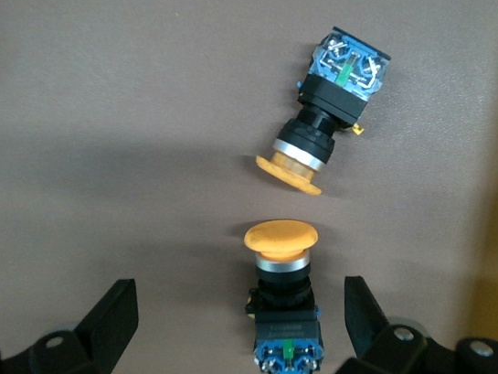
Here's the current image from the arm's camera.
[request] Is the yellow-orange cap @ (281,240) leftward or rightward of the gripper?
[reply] right
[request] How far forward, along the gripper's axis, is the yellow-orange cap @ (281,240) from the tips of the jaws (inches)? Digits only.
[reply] 0.6
